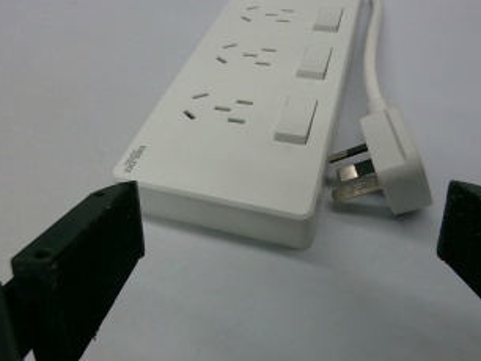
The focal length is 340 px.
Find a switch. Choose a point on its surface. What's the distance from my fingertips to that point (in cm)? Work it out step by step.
Where the fingertips would meet: at (285, 192), depth ~ 11.2 cm
Switch: at (293, 129), depth ~ 14.8 cm
Ahead = object depth - fingertip depth = 14.8 - 11.2 = 3.6 cm
Right of the fingertips ~ 0.6 cm
Down from the fingertips ~ -2.5 cm
Straight-line distance = sqrt(ahead**2 + right**2 + down**2) = sqrt(3.6**2 + 0.6**2 + (-2.5)**2) = 4.4 cm
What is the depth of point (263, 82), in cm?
17.2
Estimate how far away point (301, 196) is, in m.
0.130
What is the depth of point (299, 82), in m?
0.170
